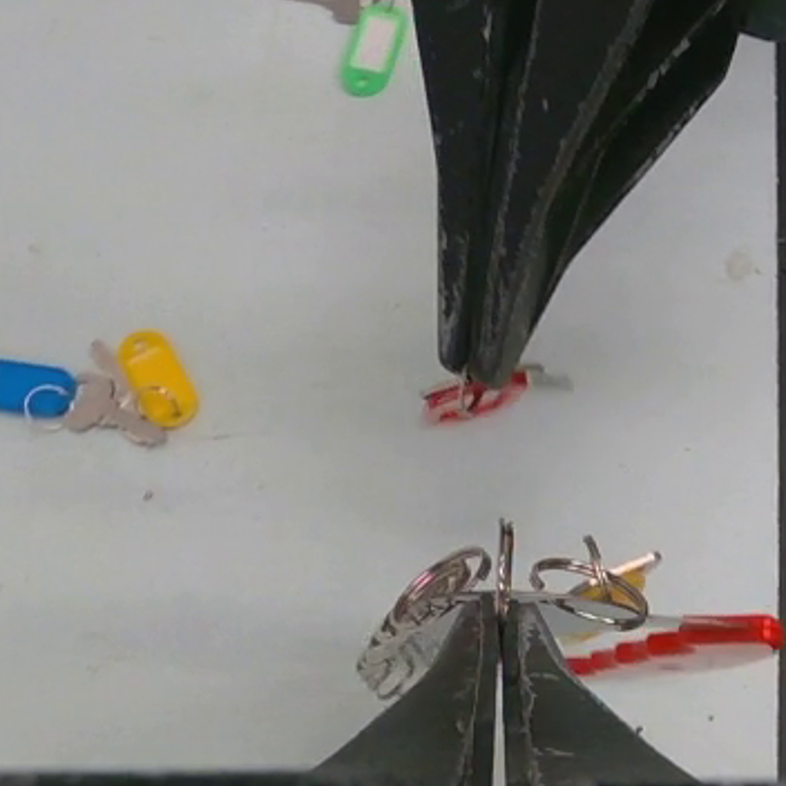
If this photo were rotated a full 360 degrees, would the blue-tagged key at (7, 385) end up to the right or left of the yellow-tagged key at (152, 367)? Left
To move the blue-tagged key at (7, 385) away from the middle of the image, do I slide it right or left? Left
Sliding the camera sideways to centre the yellow-tagged key at (152, 367), which way should it move, left or right? Left
Which is nearer to bumping into the bottom border of the picture: the blue-tagged key at (7, 385) or the green-tagged key at (376, 43)? The blue-tagged key
